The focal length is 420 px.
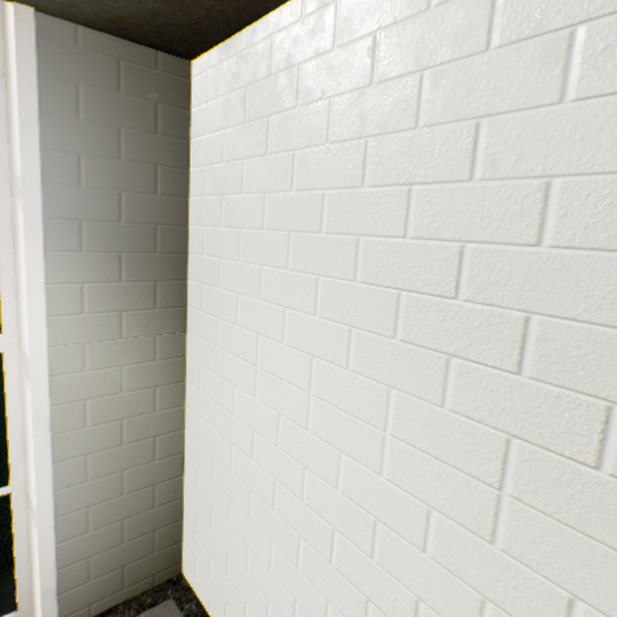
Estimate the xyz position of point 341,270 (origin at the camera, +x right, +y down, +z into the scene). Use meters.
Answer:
(0.12, -0.14, 1.58)

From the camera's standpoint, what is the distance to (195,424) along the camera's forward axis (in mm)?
2642

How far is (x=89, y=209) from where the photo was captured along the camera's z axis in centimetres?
214

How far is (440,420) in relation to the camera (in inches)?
51.3

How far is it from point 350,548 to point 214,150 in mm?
1997

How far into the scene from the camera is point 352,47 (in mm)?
1456

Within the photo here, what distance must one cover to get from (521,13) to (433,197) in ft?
1.57

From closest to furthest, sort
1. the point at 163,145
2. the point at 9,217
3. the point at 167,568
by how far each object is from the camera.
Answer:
the point at 9,217, the point at 163,145, the point at 167,568

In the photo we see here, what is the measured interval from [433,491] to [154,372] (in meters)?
1.82

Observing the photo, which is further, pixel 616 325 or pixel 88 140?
pixel 88 140

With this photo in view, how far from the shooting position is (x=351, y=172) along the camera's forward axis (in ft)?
4.93

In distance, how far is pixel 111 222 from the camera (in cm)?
223

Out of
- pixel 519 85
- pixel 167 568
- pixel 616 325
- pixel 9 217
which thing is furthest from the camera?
pixel 167 568

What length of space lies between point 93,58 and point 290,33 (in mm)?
1064

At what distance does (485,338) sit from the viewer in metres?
1.18

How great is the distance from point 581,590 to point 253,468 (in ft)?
4.76

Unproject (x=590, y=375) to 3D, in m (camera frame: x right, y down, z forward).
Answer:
(0.65, 0.15, 1.00)

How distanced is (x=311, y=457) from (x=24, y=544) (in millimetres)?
1912

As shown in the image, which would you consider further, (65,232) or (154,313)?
(154,313)

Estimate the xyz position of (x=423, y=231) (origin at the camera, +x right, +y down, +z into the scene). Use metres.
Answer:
(0.35, -0.24, 1.30)

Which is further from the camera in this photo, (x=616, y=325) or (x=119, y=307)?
(x=119, y=307)

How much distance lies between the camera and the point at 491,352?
46.0 inches

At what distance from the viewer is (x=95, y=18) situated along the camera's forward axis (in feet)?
6.22
